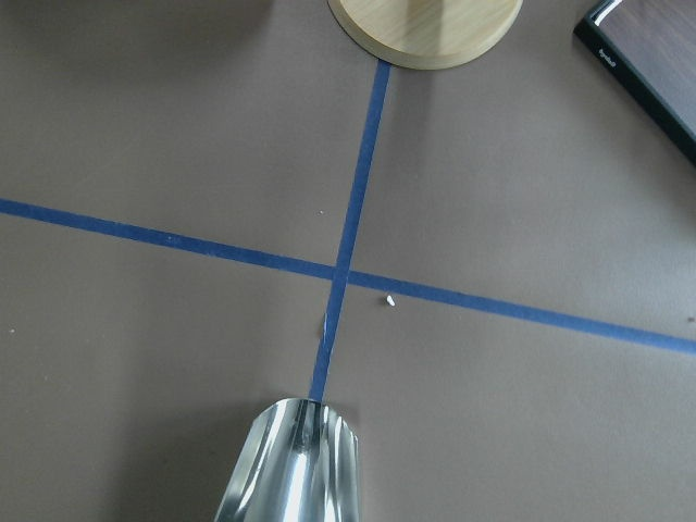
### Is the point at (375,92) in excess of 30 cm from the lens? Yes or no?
yes

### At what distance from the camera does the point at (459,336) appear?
35.8 cm

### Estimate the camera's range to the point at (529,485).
35.5 cm

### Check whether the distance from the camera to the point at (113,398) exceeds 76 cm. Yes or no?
no

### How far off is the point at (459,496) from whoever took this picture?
35.2 cm

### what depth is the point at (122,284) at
35.0 cm

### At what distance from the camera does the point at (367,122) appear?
36.3 cm

